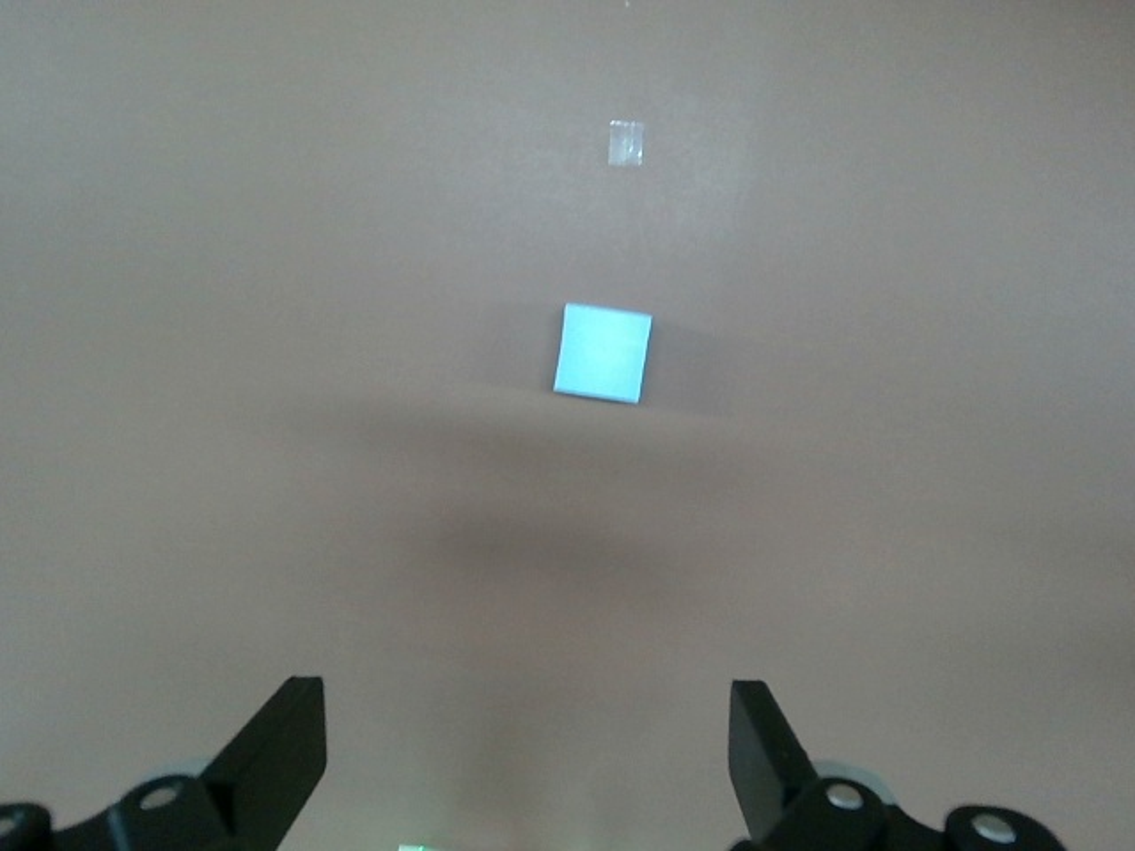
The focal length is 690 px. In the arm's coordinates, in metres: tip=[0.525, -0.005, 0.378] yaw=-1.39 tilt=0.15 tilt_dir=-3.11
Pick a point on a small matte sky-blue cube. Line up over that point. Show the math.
Small matte sky-blue cube: pixel (605, 341)
Going straight down, the gripper lands at: (570, 393)
Error right in the image ~ 0.028 m
Error up in the image ~ 0.046 m
Image right, in the arm's axes = (cos(yaw), sin(yaw)) = (cos(-1.39), sin(-1.39)) = (0.180, -0.984)
Image up, in the arm's axes = (-sin(yaw), cos(yaw)) = (0.984, 0.180)
Move = error right * image right + error up * image up = 0.028 * (0.180, -0.984) + 0.046 * (0.984, 0.180) = (0.050, -0.019) m
Target = tip + move = (0.525, -0.005) + (0.050, -0.019) = (0.575, -0.024) m
Length of the move = sqrt(0.050**2 + (-0.019)**2) = 0.053 m
Lined up to begin with (within 0.02 m)? 0.053 >= 0.02, so no
